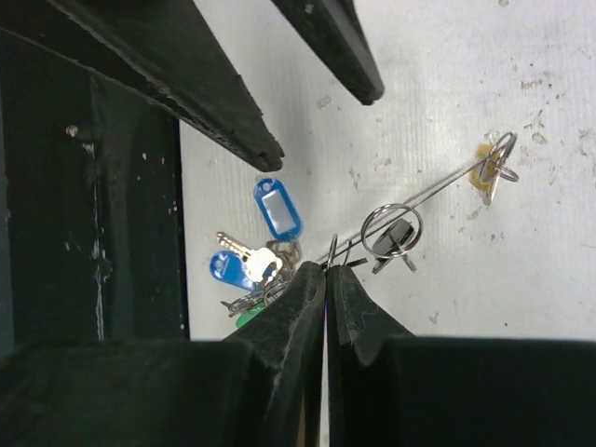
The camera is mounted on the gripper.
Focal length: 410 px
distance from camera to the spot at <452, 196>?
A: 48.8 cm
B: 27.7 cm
B
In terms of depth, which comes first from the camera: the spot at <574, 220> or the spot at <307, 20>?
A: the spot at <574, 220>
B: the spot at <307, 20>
B
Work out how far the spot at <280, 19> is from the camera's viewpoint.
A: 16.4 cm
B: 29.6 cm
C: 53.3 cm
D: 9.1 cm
B
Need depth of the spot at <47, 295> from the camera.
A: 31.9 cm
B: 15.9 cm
A
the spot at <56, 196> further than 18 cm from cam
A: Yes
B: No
A
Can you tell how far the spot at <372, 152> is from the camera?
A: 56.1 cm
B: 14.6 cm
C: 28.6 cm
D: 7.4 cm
C
